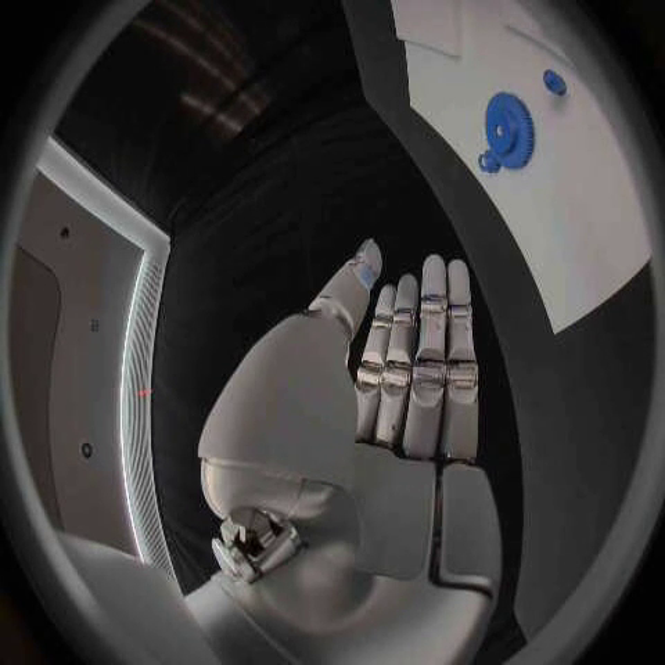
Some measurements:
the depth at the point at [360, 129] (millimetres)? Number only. 913
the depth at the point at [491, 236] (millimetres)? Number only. 205
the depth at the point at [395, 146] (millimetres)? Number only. 818
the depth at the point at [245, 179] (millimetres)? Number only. 1155
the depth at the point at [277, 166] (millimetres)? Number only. 1063
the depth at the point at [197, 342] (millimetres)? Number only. 1015
